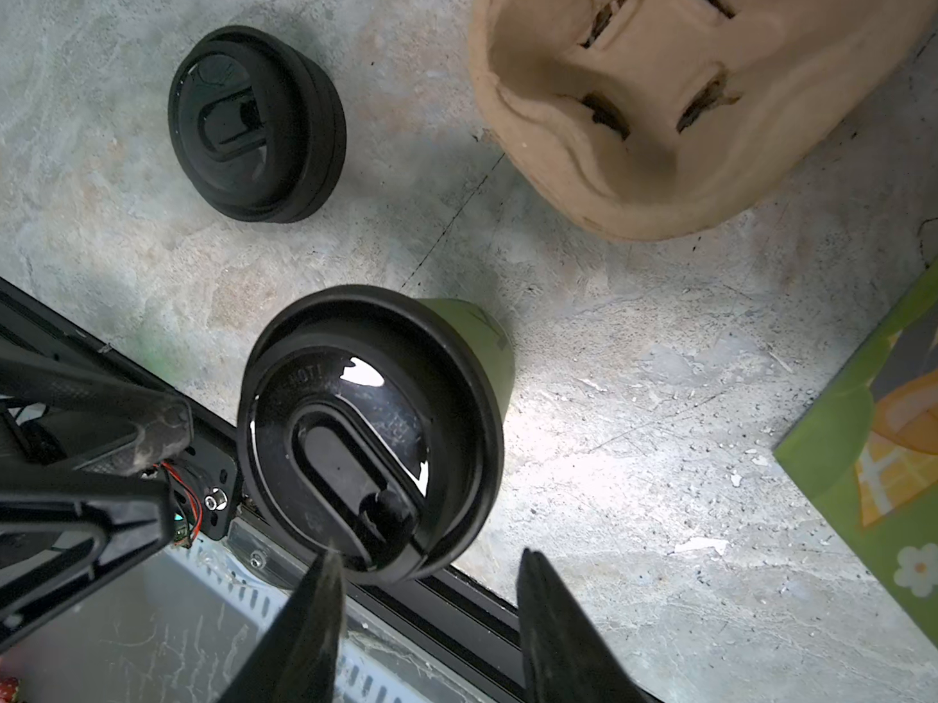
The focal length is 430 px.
Determine the physical width of the black sip lid at pixel (369, 413).
8.0 centimeters
What is the depth value of the black sip lid at pixel (369, 413)?
11.8 centimeters
